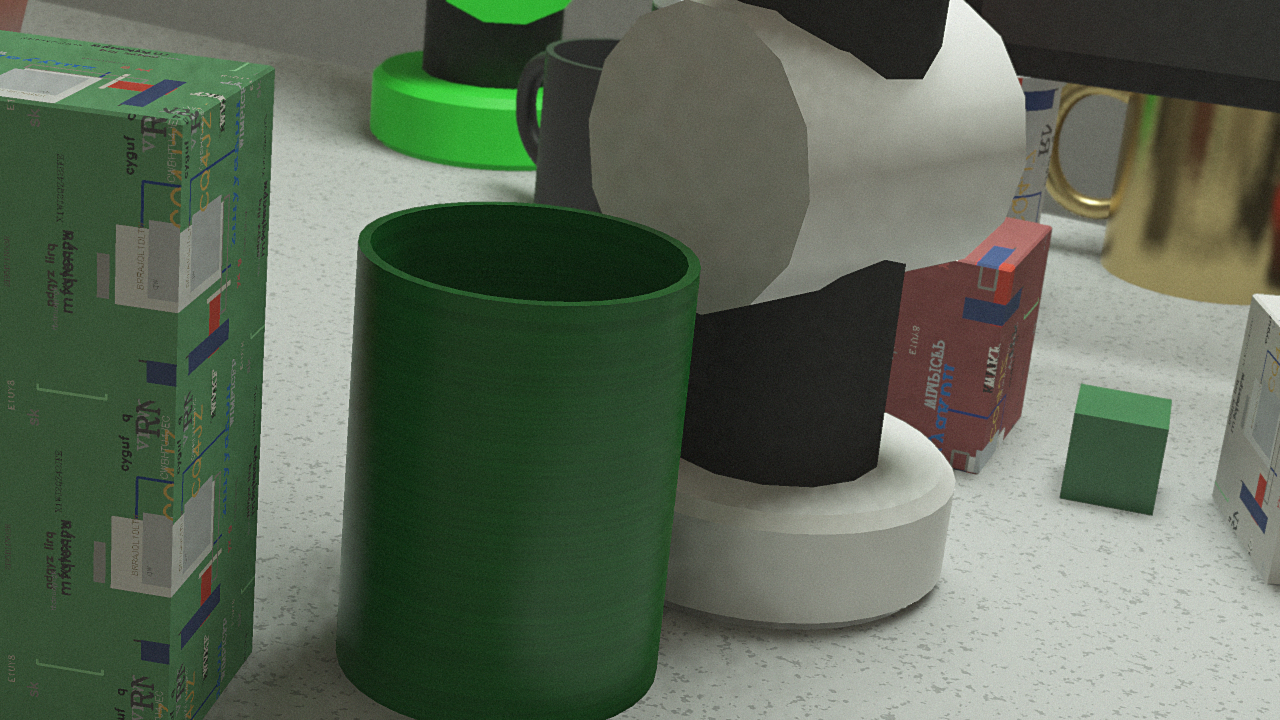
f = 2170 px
Work out whether the mug at [512, 459] or the block at [1116, 449] is the more distant one. Return JSON.
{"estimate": "block"}
Work out how far point [1193, 507] is from the camera's viewpoint. Answer in inches. Return JSON.
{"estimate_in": 28.2}
am i right that point [231, 167] is further from camera than point [1109, 380]
Return JSON.
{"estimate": false}
Which is at a greater distance from the camera, point [1032, 70] or point [820, 413]? Return JSON.
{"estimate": "point [1032, 70]"}
From this vantage point, how far off is point [908, 533]? Answer in inches. Return JSON.
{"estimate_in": 23.8}
I want to know how far point [1277, 87] is from the camera. Answer in inches. Return JSON.
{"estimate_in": 31.1}
Can you measure the block at [1116, 449] to the mug at [512, 459]? Answer in inches. Return JSON.
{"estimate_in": 10.5}
I'm wondering how far point [1277, 87] is from point [231, 167]. Answer in inches. Return JSON.
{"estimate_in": 17.7}
